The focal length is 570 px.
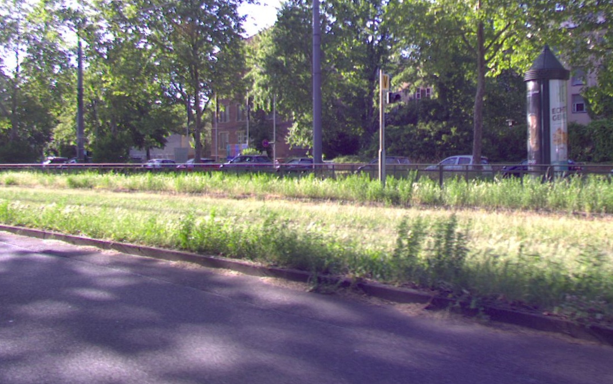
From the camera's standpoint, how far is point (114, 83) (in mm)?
41589

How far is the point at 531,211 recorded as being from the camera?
11253 millimetres

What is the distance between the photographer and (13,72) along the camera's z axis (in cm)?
5759

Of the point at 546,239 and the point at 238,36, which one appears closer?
the point at 546,239

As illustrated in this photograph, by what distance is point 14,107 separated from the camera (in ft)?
197

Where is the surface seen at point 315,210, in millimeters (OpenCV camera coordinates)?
(223, 366, 12142)

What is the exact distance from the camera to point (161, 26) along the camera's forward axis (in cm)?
4046

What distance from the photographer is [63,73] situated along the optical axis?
58273 millimetres

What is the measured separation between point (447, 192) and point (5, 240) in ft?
29.1

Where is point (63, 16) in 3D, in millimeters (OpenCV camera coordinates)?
(-16676, -11861, 41024)

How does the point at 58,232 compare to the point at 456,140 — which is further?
the point at 456,140

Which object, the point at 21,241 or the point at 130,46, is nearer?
the point at 21,241

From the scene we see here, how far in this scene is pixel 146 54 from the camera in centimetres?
4263

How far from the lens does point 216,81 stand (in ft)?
124

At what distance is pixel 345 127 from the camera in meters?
55.3

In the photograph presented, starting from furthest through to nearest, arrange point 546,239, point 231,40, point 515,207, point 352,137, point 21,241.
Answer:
point 352,137 → point 231,40 → point 515,207 → point 21,241 → point 546,239

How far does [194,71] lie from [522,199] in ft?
103

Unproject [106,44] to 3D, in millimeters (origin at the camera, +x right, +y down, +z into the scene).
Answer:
(-13967, -10147, 41570)

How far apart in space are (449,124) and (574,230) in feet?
114

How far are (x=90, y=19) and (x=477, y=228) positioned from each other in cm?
4063

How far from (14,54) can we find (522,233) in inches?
2440

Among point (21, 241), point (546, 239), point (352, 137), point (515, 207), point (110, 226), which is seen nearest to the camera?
point (546, 239)

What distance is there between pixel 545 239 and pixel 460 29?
2297cm
